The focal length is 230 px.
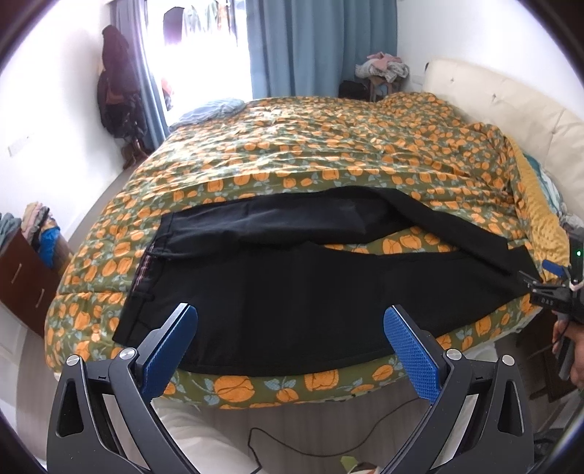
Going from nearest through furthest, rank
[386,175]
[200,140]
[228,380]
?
[228,380]
[386,175]
[200,140]

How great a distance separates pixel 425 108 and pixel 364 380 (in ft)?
4.849

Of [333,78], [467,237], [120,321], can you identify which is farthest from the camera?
[333,78]

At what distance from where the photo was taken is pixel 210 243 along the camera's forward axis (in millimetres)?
396

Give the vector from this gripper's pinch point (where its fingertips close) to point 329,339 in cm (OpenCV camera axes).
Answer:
(5.5, 10.0, 15.3)

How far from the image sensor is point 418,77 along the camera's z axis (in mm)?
1499

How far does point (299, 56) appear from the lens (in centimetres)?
174.7

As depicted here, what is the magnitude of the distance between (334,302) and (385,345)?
0.333 ft

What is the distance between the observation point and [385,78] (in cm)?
169.7

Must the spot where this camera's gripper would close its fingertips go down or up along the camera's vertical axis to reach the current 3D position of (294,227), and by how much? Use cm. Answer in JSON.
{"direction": "up", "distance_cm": 5.9}

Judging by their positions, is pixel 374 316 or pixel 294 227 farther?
pixel 294 227

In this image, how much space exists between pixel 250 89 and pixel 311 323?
108.93 inches

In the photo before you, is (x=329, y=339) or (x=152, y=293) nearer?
(x=329, y=339)

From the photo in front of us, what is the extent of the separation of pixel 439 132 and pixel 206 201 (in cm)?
111.0

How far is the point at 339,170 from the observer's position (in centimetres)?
58.7

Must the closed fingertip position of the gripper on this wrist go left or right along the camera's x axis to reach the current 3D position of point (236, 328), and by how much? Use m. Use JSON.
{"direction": "left", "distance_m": 0.074}

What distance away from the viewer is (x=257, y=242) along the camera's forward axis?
1.294 ft

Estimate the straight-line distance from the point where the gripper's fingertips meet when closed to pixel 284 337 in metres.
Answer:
0.185

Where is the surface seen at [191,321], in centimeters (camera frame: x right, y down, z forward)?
(-5.1, 4.3, 10.5)

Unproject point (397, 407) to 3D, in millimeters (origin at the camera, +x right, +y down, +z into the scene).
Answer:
(362, 555, 532)

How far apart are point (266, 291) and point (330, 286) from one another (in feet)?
0.323

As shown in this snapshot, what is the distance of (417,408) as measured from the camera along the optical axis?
20.12 inches

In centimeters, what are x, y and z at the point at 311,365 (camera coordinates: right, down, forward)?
(2.9, 16.5, 26.4)

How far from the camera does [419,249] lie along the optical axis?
0.401 meters

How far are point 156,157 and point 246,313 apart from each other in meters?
0.922

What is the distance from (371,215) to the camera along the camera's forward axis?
0.448 metres

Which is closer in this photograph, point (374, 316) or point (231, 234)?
point (374, 316)
